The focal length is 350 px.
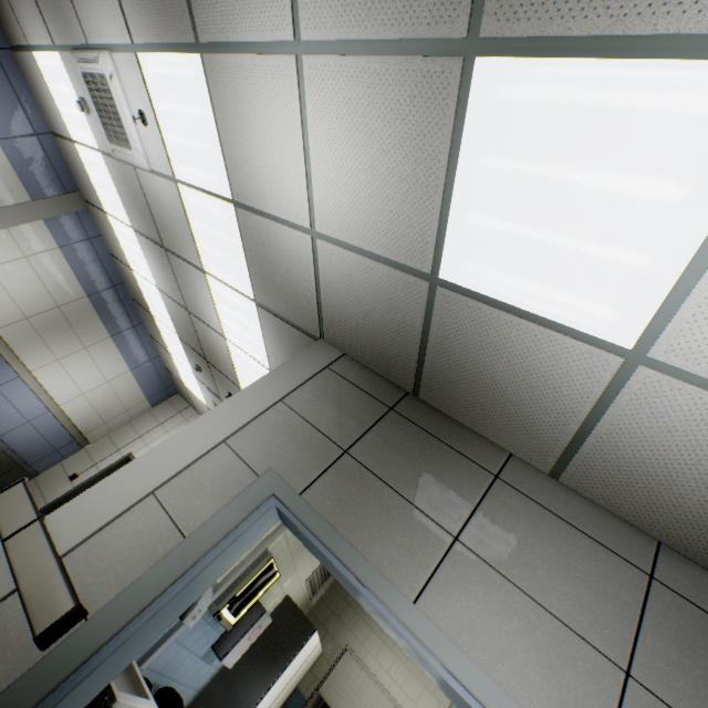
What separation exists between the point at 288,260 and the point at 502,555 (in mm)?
2482

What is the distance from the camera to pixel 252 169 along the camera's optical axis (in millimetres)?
2629

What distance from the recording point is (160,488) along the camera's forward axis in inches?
84.0

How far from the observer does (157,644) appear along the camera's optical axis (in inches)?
116

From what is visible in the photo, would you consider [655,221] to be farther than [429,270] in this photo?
No

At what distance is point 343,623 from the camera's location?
18.7 ft

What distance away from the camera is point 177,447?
232 cm

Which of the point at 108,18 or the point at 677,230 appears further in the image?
the point at 108,18

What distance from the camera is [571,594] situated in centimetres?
171

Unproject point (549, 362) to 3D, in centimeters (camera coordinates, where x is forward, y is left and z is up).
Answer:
(179, -99, -4)

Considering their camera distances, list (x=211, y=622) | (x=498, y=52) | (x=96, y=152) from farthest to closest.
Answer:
1. (x=96, y=152)
2. (x=211, y=622)
3. (x=498, y=52)

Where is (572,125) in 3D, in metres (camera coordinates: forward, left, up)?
(1.27, -0.79, 0.82)

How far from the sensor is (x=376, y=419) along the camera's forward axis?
251 cm

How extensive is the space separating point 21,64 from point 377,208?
21.0ft

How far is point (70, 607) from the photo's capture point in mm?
1638

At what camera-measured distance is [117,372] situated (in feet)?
26.3

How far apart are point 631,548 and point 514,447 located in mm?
722

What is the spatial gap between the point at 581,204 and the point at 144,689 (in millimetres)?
3585

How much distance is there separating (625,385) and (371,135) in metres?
1.72

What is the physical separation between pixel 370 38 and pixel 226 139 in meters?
1.50

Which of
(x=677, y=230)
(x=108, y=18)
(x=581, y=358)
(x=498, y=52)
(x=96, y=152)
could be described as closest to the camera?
(x=677, y=230)

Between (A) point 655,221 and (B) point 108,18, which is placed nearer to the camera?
(A) point 655,221

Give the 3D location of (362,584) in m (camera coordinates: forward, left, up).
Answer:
(1.74, -0.04, -1.14)
